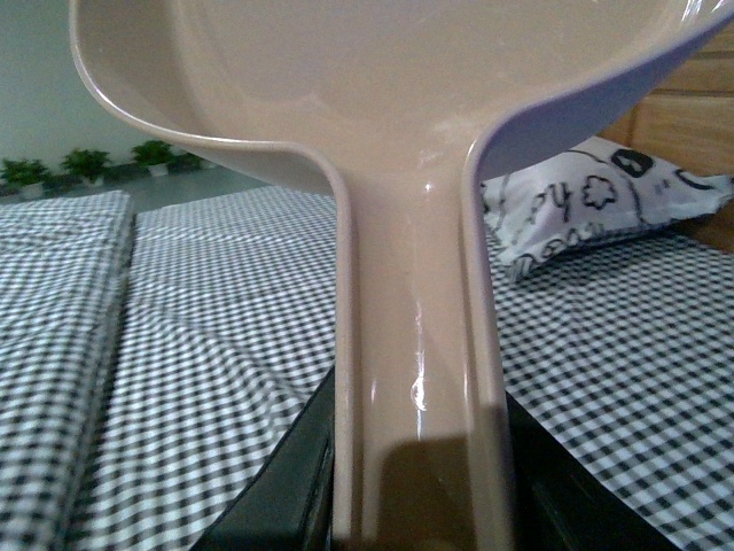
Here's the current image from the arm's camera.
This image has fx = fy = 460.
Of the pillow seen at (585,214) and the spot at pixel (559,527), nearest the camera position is the spot at pixel (559,527).
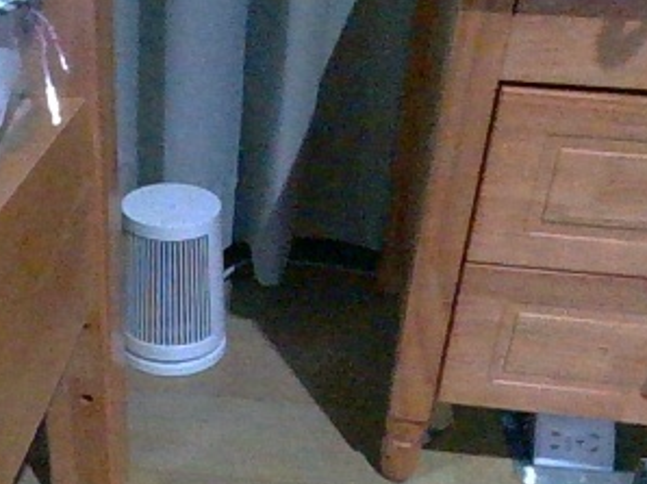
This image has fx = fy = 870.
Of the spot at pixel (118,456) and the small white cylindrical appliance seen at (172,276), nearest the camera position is the spot at pixel (118,456).
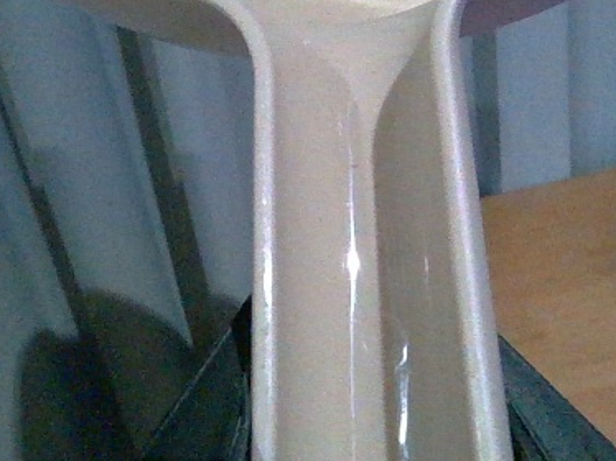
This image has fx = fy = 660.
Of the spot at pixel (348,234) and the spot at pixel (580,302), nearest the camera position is the spot at pixel (348,234).
